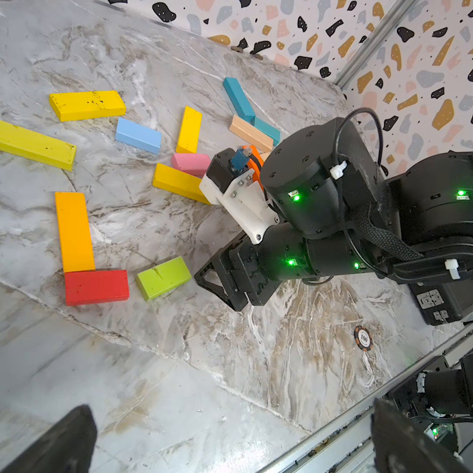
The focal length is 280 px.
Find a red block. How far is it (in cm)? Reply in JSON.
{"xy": [99, 286], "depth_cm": 29.2}
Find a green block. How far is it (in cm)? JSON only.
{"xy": [160, 279], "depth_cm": 32.9}
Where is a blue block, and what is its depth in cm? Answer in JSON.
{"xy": [133, 133], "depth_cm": 38.6}
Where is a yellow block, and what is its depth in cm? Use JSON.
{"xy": [0, 136], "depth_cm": 30.4}
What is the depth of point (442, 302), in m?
0.54
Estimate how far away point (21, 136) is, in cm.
31.5
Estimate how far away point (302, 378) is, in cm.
38.5
